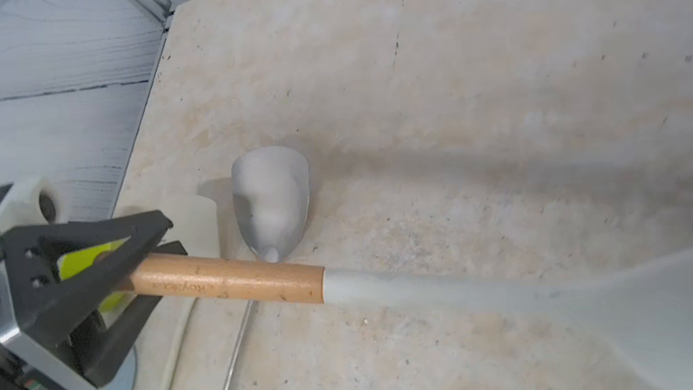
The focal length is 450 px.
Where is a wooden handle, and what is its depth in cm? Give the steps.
Position in the image: (171, 276)
Opposite edges: (132, 273), (322, 283)
Span in pixels = √((322 - 132)² + (283 - 273)²) = 190 px
Real span ≈ 9.2 cm
Distance = focal length · real span / span in pixels = 450 · 9.2 / 190 = 21.8 cm
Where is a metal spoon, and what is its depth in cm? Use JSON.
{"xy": [269, 174], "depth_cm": 42.8}
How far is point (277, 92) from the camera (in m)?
0.502
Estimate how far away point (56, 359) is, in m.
0.205
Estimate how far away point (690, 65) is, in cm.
27.9
